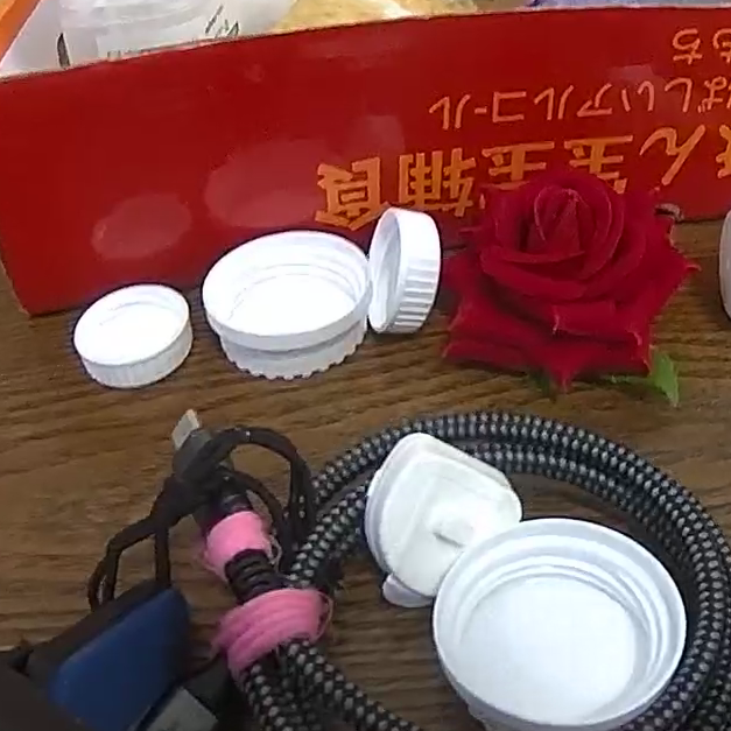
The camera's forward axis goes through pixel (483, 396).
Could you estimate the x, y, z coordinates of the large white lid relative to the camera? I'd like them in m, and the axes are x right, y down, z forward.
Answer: 0.014, 0.042, 0.138
